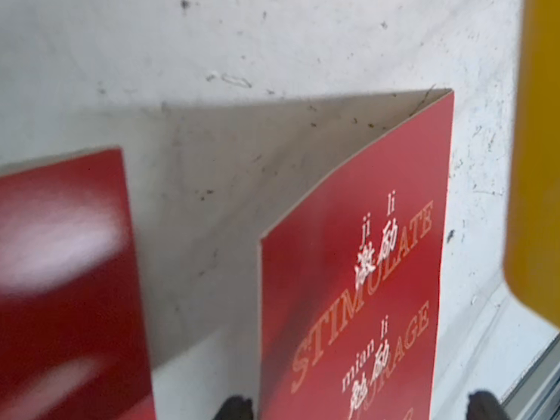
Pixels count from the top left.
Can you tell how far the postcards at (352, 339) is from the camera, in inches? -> about 5.9 inches
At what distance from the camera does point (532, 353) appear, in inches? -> about 10.9 inches
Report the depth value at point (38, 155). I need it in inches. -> about 3.3 inches
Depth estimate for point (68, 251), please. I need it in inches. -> about 3.6 inches
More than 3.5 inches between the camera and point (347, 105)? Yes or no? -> yes
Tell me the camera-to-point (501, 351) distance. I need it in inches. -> about 9.7 inches
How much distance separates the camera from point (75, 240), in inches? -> about 3.6 inches
